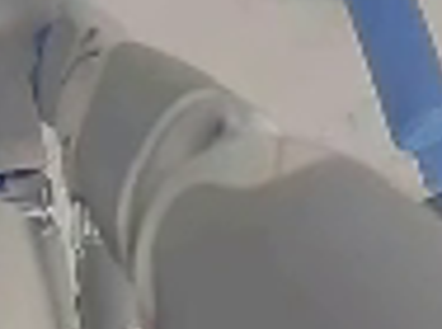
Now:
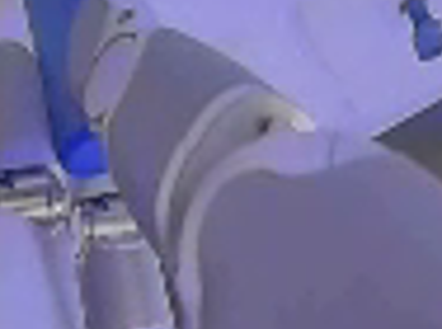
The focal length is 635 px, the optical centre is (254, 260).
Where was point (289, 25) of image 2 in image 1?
out of view
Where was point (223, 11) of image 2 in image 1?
out of view
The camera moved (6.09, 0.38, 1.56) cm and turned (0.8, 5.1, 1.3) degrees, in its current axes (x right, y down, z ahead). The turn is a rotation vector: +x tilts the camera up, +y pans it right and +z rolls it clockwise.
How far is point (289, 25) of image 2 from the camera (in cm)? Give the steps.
Same point in image 1: out of view, so can't triangulate
Depth ≈ 22.8 cm
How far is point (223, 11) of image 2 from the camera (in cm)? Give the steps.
Same point in image 1: out of view, so can't triangulate
Depth ≈ 20.8 cm
